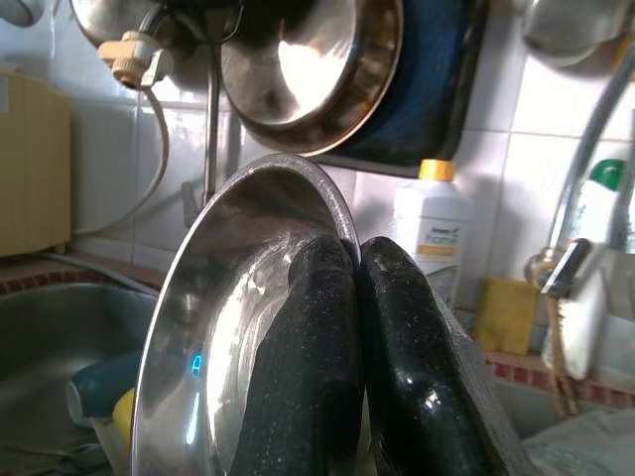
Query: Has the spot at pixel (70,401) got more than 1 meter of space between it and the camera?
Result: No.
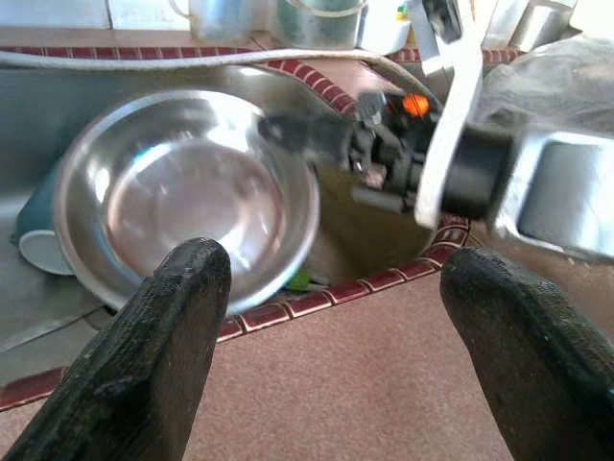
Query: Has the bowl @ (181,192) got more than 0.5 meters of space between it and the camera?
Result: No.
